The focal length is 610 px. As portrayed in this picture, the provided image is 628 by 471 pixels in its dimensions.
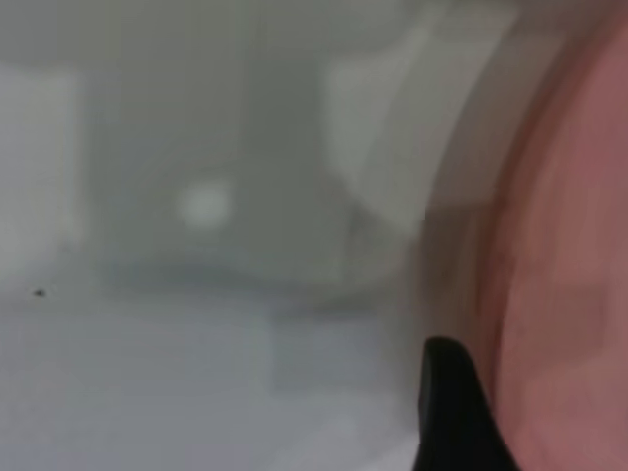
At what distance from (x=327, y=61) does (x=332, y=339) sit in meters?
0.063

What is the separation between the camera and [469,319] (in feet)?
0.505

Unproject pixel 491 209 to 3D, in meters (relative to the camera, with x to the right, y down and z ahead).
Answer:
(0.043, -0.006, 0.148)

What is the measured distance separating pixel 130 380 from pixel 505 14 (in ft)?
0.377

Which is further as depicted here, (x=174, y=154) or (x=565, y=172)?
(x=565, y=172)

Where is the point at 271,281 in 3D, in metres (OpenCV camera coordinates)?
(-0.010, 0.010, 0.137)

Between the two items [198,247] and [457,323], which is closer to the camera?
[198,247]

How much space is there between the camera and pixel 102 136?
0.120 m

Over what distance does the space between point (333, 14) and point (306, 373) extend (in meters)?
0.080

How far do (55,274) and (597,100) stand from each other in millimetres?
125

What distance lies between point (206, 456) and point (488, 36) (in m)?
0.115

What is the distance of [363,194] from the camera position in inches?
5.44

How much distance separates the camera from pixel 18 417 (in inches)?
5.06

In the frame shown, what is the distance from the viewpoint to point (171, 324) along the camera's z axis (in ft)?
0.436

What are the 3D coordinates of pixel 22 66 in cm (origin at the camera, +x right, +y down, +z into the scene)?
(-5.3, -3.1, 11.4)

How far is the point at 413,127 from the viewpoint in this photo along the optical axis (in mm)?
138

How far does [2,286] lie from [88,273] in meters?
0.016

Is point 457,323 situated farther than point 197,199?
Yes

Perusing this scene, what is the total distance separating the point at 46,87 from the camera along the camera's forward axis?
11.6 centimetres

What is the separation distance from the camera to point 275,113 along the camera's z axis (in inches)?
5.06

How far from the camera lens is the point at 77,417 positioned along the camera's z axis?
0.132m
